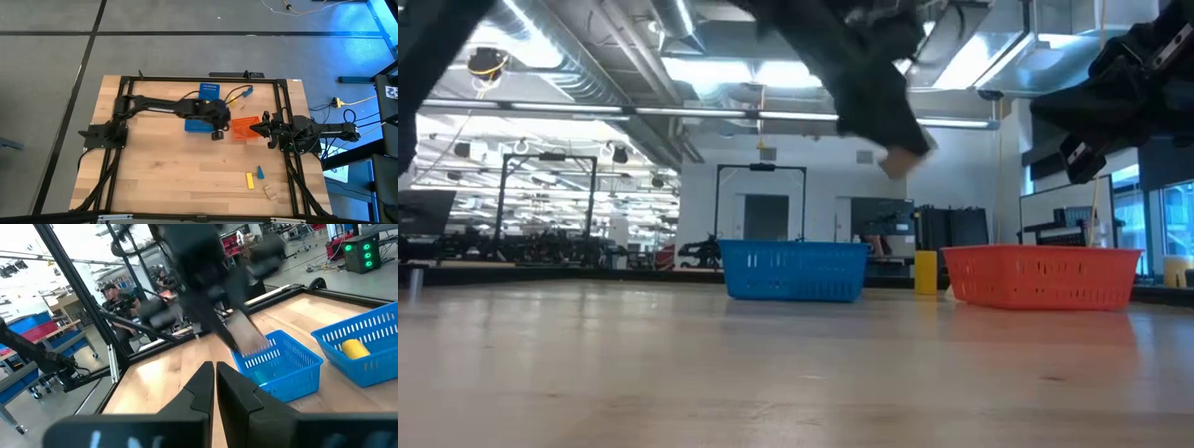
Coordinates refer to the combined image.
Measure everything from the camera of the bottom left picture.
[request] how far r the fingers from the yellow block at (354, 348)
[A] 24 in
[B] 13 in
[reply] [B]
